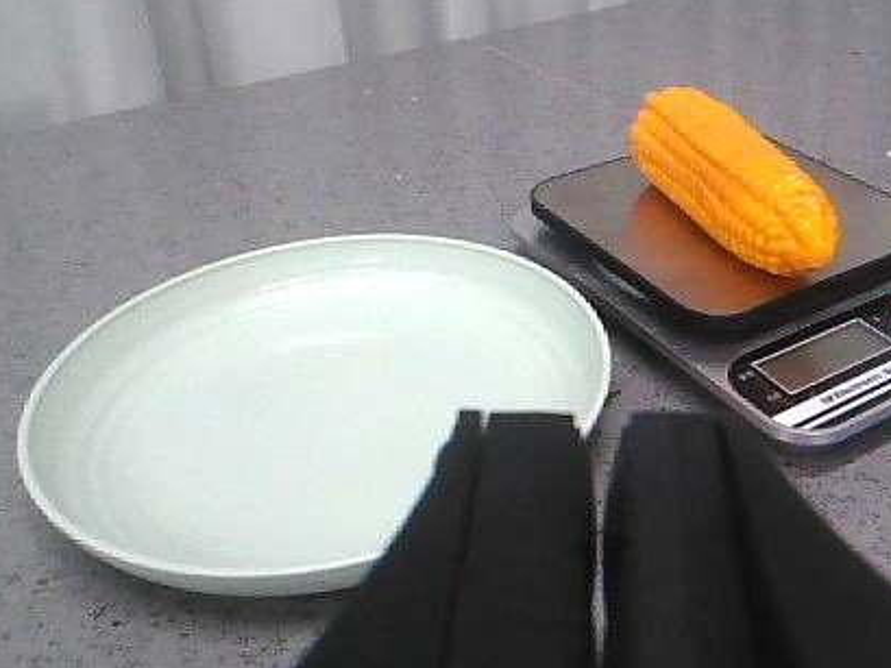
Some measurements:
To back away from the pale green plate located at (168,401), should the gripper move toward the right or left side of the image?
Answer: Right.
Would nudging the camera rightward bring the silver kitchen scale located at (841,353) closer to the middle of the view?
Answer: Yes.
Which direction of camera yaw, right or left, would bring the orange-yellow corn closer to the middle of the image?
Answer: Right.
